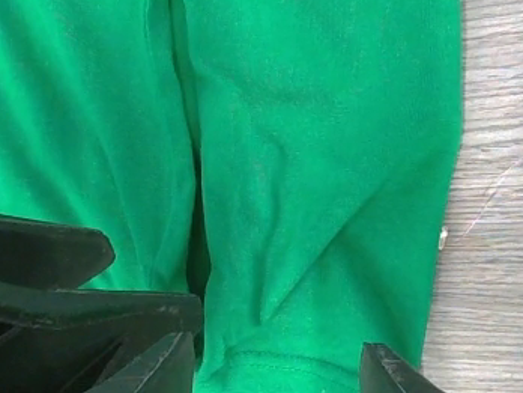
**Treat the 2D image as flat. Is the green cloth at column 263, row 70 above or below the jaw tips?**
The green cloth at column 263, row 70 appears above the jaw tips in the 2D image.

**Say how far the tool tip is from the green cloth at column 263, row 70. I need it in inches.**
The gap from the gripper tips to the green cloth at column 263, row 70 is around 4.7in.

